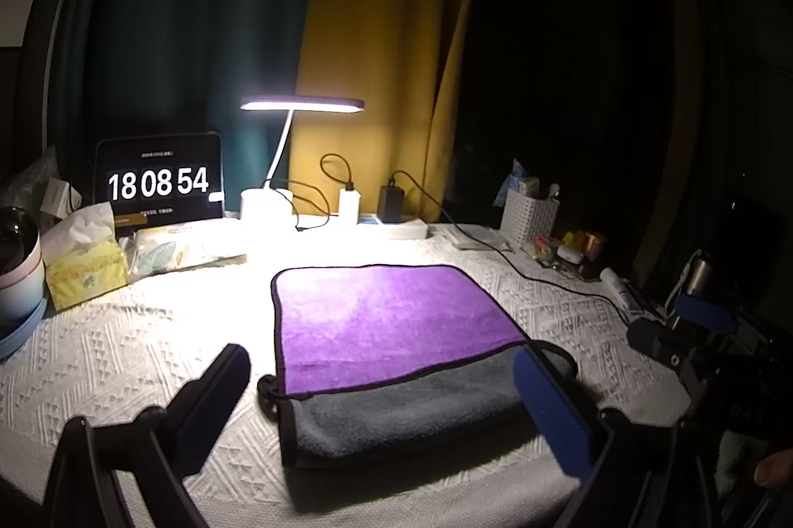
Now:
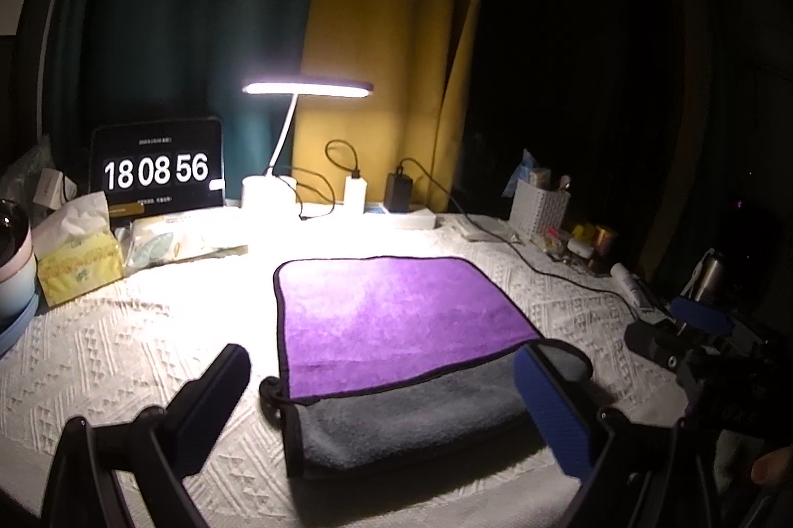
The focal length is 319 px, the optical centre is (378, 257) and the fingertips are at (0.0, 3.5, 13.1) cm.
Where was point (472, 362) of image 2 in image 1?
[459, 362]
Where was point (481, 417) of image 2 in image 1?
[465, 412]
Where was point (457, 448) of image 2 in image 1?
[442, 440]
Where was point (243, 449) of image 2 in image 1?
[241, 440]
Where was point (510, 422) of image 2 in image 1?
[494, 418]
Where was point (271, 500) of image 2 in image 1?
[266, 488]
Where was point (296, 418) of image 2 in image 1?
[291, 411]
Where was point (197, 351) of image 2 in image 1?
[199, 352]
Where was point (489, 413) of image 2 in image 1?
[472, 408]
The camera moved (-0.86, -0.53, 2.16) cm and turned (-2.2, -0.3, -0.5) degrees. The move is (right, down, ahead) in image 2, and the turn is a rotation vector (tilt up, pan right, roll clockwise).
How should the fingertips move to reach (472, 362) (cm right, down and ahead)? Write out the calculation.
Same point in image 1: (459, 362)
Lens distortion: too large to triangulate
Depth ≈ 28.9 cm
Right of the camera ≈ 9.2 cm
Down from the camera ≈ 10.2 cm
From the fingertips = (right, down, depth) - fingertips = (9.2, 10.2, 28.9) - (0.0, 3.5, 13.1) = (9.2, 6.7, 15.8) cm
Between the fingers? no
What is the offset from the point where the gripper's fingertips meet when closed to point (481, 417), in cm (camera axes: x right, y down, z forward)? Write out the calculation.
Same point in image 1: (465, 412)
Lens distortion: too large to triangulate
Depth ≈ 21.5 cm
Right of the camera ≈ 8.0 cm
Down from the camera ≈ 12.4 cm
From the fingertips = (right, down, depth) - fingertips = (8.0, 12.4, 21.5) - (0.0, 3.5, 13.1) = (8.0, 8.9, 8.4) cm
Between the fingers? no
